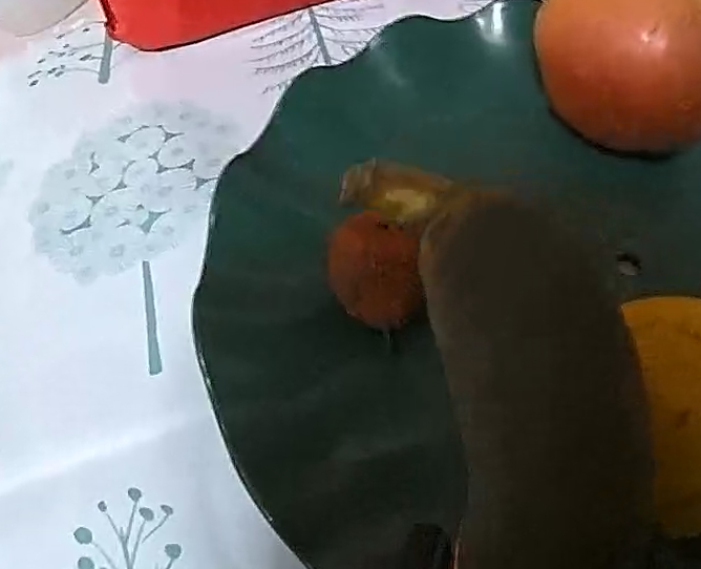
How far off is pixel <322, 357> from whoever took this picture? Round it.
Around 0.17 m
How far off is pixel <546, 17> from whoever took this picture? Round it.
Around 0.19 m
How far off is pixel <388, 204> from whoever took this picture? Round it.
Around 0.14 m
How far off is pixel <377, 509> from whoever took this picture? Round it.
Around 0.15 m
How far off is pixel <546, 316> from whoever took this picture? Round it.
Around 0.10 m
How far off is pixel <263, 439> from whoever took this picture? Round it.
Around 0.15 m
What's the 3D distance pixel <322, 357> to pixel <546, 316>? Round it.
Around 0.08 m
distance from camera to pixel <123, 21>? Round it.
Around 0.27 m
